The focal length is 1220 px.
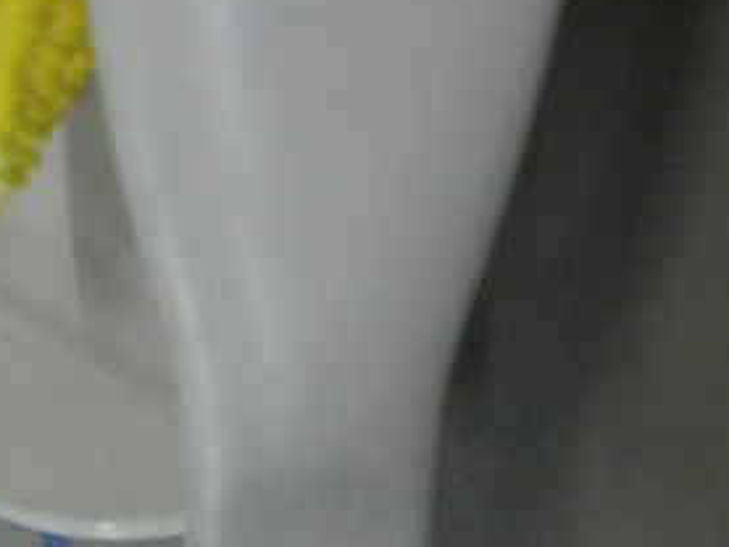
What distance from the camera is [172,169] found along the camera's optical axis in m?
0.095

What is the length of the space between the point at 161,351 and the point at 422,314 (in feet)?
0.371

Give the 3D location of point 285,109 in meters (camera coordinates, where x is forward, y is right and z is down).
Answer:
(0.091, -0.006, -0.012)

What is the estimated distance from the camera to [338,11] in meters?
0.089

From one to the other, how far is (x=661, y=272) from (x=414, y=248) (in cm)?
6.6

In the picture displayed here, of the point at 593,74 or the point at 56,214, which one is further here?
the point at 56,214

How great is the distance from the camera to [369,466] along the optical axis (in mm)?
102

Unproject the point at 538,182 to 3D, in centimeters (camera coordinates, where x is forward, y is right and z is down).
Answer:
(16.1, 2.2, -1.2)

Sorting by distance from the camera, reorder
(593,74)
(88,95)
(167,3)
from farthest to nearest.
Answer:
(88,95) → (593,74) → (167,3)

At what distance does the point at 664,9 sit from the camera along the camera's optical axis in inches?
5.67

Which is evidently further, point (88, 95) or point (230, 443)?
point (88, 95)

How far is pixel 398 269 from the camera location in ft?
0.317

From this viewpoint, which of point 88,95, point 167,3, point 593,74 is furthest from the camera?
point 88,95

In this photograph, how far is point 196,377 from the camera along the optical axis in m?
0.101

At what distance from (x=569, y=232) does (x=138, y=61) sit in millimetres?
81

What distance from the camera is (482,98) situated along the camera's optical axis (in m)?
0.095

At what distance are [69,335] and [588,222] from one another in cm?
10.2

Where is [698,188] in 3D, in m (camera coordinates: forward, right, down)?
(0.148, 0.038, -0.010)

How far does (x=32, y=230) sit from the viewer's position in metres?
0.217

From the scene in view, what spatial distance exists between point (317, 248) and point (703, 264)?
71 mm

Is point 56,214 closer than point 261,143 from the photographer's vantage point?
No

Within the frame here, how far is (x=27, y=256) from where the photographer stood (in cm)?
22.0
